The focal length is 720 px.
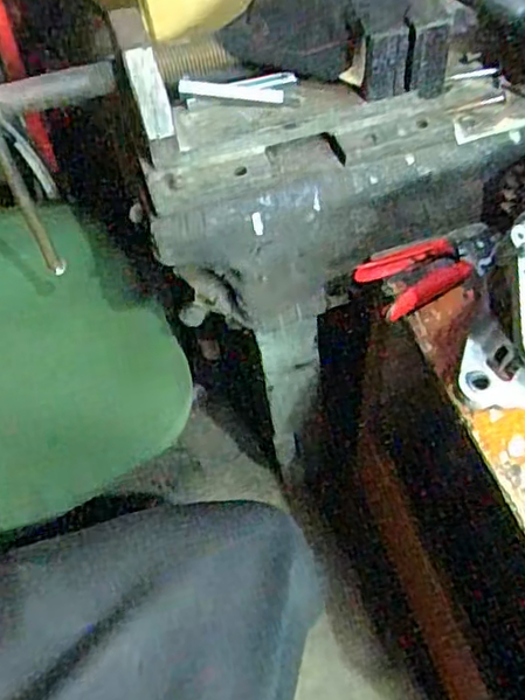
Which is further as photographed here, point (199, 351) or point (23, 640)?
point (199, 351)

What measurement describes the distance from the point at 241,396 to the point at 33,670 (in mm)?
727

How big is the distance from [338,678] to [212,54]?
0.722 m

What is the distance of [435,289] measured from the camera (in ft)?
1.906

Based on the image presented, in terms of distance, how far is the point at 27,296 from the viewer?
0.838 meters

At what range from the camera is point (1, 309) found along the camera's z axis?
850 millimetres

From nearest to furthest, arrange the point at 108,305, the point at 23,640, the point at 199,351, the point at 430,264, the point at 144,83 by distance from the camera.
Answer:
the point at 23,640, the point at 144,83, the point at 430,264, the point at 108,305, the point at 199,351

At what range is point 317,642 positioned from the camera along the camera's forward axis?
0.907 meters

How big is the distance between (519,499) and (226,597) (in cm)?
21.1

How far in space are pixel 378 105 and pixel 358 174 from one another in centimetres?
5.9

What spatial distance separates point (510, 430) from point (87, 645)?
32.3 cm

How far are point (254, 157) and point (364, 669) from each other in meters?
0.645

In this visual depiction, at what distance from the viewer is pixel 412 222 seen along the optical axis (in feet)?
2.039

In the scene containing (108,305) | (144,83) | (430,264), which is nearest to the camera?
(144,83)

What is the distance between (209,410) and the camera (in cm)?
110.0

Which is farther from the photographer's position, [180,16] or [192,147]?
[180,16]

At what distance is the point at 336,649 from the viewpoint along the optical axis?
90.2 centimetres

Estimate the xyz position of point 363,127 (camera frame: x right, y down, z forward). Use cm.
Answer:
(8.3, -18.4, 58.5)

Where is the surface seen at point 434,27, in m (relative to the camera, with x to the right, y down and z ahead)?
(0.132, -0.248, 0.539)

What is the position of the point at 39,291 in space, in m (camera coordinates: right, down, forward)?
(-0.256, -0.068, 0.834)

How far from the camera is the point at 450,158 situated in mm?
596

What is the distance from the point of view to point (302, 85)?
0.576m

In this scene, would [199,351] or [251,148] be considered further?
[199,351]
